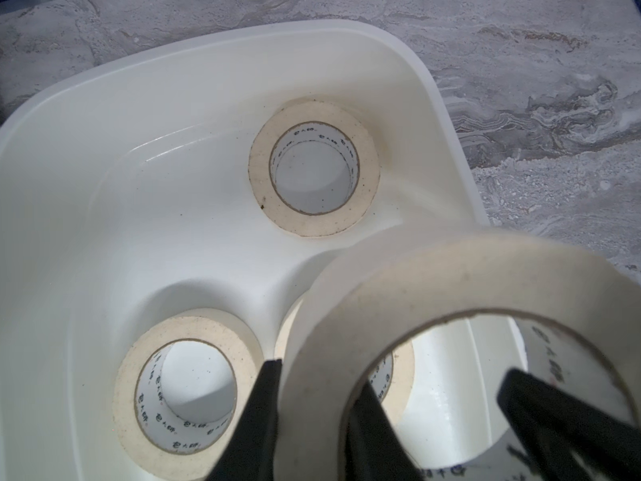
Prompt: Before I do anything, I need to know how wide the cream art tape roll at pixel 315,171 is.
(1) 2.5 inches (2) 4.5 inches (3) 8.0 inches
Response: (2) 4.5 inches

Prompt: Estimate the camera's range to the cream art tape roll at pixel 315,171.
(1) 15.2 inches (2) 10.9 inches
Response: (2) 10.9 inches

